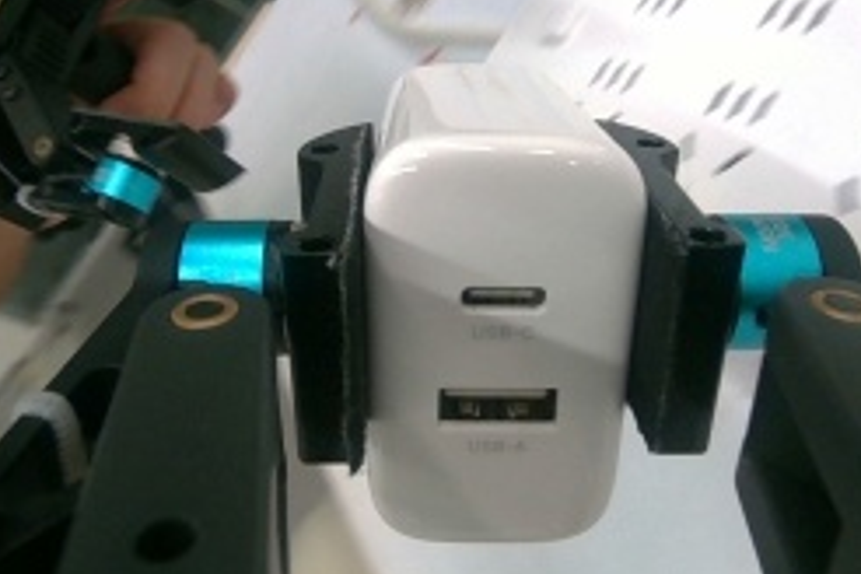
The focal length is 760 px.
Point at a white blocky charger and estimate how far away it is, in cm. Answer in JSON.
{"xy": [505, 201], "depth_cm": 8.5}
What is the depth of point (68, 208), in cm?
19.2
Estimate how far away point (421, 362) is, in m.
0.093
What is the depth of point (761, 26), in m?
0.184
